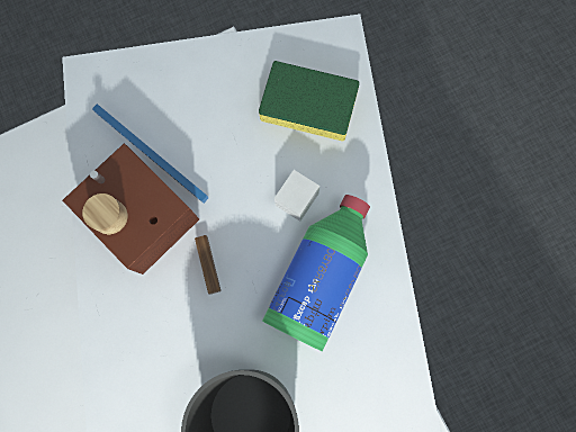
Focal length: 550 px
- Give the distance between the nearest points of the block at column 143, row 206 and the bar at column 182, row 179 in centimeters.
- 0.8 cm.
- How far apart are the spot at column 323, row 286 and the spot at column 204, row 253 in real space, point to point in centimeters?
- 14.5 cm.
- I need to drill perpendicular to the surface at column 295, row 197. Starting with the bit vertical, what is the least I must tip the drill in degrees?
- 0 degrees.
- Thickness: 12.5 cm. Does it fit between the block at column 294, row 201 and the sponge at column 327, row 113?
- No.
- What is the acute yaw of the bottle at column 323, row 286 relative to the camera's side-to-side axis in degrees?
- 64 degrees.
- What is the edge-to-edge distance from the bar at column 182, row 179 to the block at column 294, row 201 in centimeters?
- 7.7 cm.
